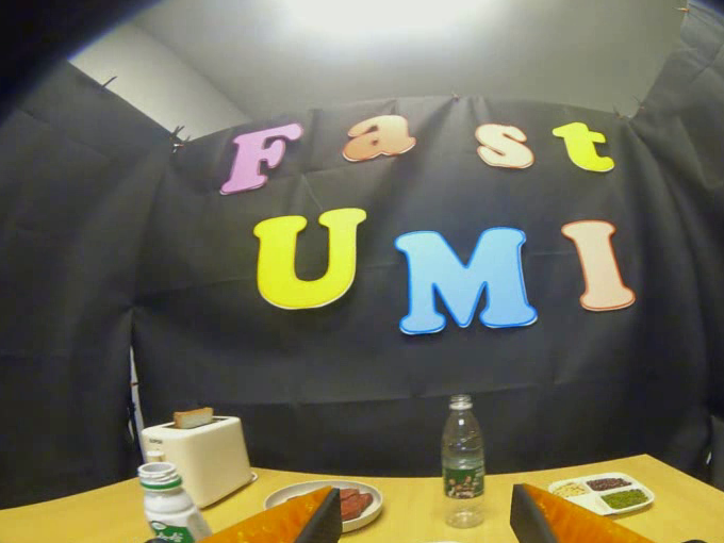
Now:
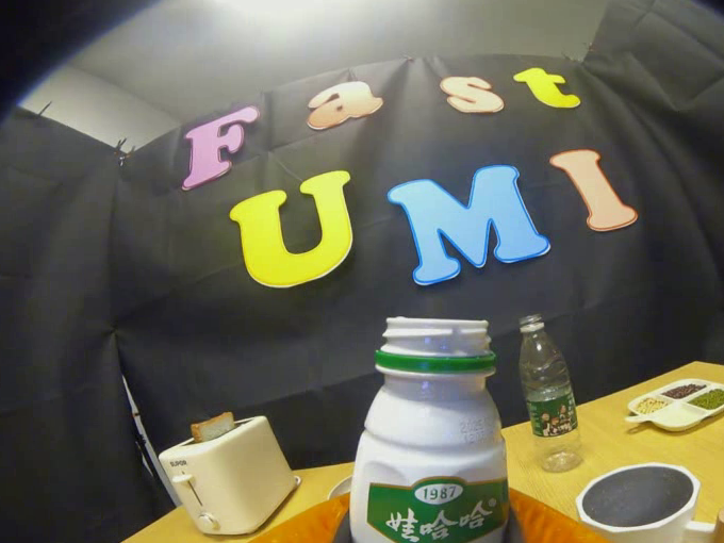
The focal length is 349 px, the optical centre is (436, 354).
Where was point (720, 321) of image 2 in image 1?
[696, 415]
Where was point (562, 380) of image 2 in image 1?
[477, 455]
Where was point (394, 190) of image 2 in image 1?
[403, 237]
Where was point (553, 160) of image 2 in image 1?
[565, 228]
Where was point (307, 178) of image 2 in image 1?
[328, 209]
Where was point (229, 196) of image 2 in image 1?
[259, 210]
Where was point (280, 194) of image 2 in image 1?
[301, 220]
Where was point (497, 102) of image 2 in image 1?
[527, 158]
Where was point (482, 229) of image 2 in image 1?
[475, 291]
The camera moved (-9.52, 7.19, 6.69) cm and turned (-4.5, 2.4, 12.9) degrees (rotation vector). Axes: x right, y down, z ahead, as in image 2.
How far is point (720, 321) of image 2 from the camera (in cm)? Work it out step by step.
In image 1: (696, 415)
Lens distortion: too large to triangulate
Estimated depth ≈ 77.4 cm
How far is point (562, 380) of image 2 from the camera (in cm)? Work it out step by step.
In image 1: (477, 455)
Lens distortion: too large to triangulate
Estimated depth ≈ 39.8 cm
